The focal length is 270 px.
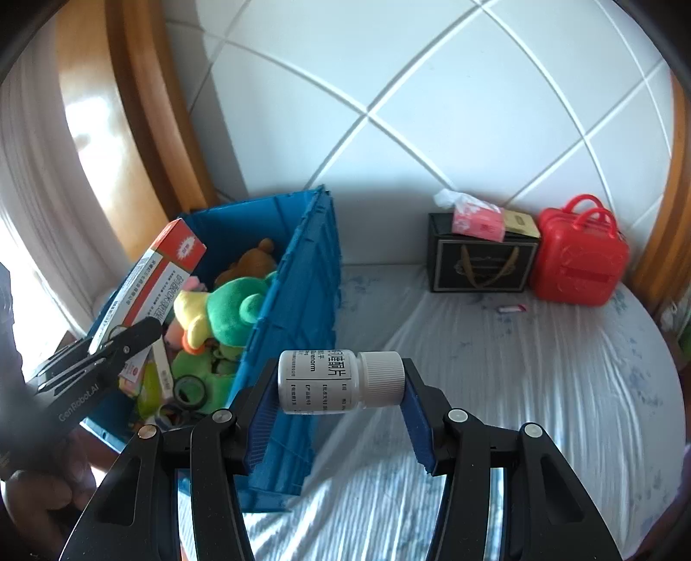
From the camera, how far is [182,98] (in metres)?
0.431

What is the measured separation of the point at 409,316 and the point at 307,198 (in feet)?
1.204

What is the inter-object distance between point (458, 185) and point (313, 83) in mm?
430

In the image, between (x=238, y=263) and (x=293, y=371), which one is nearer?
(x=293, y=371)

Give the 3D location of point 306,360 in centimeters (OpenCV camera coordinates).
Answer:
(-1.4, 2.7, 10.7)

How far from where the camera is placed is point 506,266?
55.6 cm

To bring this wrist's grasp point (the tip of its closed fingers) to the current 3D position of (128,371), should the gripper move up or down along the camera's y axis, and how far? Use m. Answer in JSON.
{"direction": "down", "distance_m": 0.019}

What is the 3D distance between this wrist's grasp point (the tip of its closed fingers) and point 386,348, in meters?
0.470

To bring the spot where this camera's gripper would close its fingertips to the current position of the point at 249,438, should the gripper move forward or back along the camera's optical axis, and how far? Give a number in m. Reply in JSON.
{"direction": "back", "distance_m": 0.062}

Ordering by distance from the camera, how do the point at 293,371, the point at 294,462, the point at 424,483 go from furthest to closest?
the point at 424,483
the point at 294,462
the point at 293,371

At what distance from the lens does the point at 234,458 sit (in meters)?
0.058

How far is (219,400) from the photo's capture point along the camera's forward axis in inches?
13.50

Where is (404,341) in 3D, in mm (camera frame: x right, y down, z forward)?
(144, 105, 585)

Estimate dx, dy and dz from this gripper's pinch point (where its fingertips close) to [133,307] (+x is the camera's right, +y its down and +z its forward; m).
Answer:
(-0.153, -0.027, 0.022)

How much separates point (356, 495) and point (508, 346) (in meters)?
0.453

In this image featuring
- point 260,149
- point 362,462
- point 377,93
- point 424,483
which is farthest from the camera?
point 260,149

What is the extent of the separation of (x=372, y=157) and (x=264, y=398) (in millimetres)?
622

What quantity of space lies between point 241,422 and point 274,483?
238 mm

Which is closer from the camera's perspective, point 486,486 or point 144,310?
point 486,486

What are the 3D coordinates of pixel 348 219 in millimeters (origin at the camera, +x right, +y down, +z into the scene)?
(21, -207, 710)

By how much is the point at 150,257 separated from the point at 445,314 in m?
0.611

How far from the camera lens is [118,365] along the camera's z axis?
12.1 centimetres

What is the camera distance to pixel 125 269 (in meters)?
1.034

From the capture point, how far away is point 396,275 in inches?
29.16

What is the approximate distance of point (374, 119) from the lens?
1.671ft

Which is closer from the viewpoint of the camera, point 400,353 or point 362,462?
point 362,462

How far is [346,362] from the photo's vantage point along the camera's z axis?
0.108m
